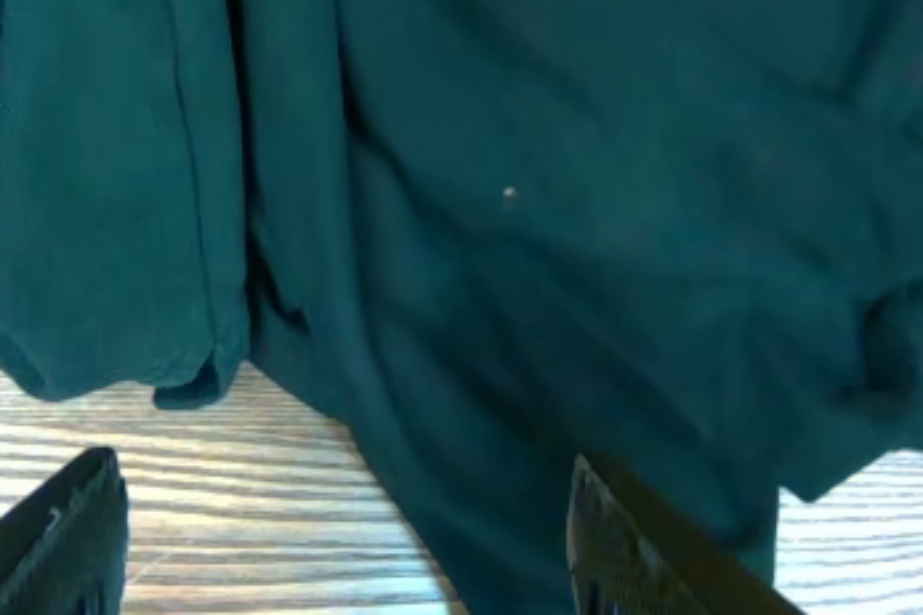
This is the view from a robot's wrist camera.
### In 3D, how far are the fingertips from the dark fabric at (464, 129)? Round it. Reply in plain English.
Right now, the dark fabric at (464, 129) is 17 cm from the gripper tips.

